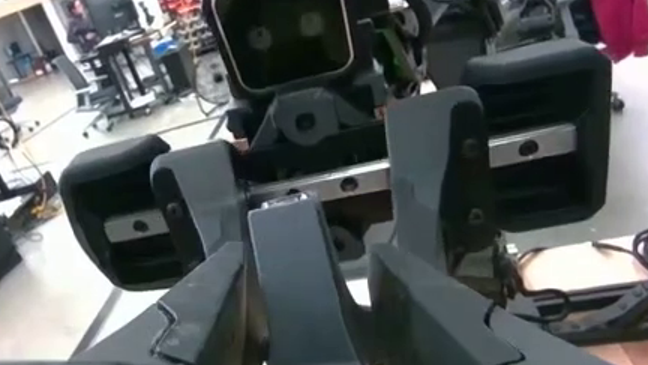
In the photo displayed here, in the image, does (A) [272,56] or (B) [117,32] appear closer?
(A) [272,56]

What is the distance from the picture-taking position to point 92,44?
5.368 metres

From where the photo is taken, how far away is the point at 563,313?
2.029 feet

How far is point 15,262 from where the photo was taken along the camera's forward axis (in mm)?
3205

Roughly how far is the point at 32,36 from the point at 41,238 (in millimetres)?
2722

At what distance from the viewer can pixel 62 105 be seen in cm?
552.0

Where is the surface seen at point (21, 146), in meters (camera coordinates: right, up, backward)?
(-3.141, 0.377, -4.710)

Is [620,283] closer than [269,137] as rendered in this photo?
No

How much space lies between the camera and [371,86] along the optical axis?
0.587ft

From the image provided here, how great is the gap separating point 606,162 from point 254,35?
0.417 feet

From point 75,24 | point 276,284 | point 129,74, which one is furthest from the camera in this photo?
point 129,74

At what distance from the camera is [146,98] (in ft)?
18.467

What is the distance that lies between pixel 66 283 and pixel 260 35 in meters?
3.130

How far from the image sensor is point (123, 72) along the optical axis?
5555 millimetres

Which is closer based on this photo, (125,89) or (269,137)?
(269,137)

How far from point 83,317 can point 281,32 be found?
270.3cm

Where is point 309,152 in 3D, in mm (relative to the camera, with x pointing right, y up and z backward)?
(-6, 11, -179)

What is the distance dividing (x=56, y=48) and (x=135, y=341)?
6161 millimetres

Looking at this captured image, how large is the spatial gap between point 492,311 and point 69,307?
9.738 ft

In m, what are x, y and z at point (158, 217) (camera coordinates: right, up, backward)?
(-0.063, -0.013, -0.177)

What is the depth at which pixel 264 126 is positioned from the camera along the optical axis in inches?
7.04

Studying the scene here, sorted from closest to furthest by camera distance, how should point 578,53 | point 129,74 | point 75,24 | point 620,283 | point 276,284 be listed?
point 276,284
point 578,53
point 620,283
point 75,24
point 129,74

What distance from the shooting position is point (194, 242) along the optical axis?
0.162 m
